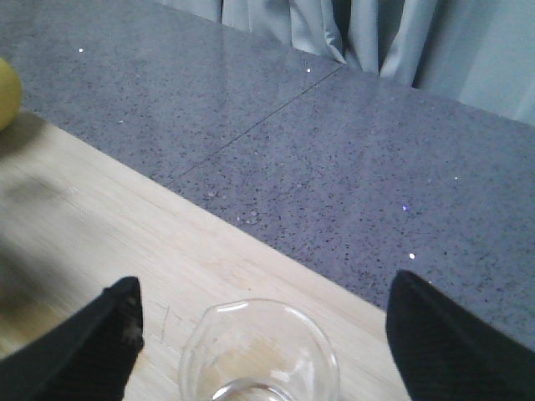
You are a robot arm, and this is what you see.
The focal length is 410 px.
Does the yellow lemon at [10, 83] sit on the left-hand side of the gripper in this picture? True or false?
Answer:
True
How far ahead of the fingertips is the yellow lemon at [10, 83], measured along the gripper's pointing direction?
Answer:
I'd say 19.9 centimetres.
